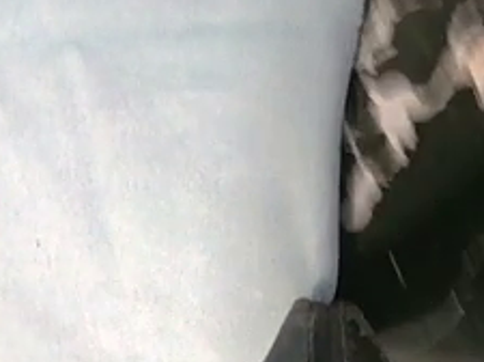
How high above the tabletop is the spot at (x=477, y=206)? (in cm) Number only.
0.0

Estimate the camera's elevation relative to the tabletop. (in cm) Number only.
12.7

